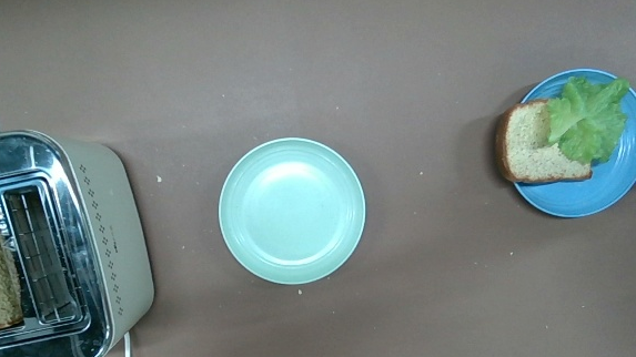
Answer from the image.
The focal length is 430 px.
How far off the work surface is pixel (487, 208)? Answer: It's 0.000 m up.
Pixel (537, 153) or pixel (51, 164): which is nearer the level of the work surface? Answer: It's pixel (537, 153).
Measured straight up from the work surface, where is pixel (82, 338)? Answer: It's 0.180 m up.
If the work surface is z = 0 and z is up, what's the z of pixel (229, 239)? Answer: Its height is 0.021 m.
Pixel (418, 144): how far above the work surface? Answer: Its height is 0.000 m.
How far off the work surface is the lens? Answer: The camera is at 0.607 m.
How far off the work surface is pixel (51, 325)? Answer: Its height is 0.181 m.
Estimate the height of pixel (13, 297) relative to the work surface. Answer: Its height is 0.169 m.
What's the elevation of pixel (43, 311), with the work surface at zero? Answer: Its height is 0.177 m.
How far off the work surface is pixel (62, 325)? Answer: It's 0.181 m up.
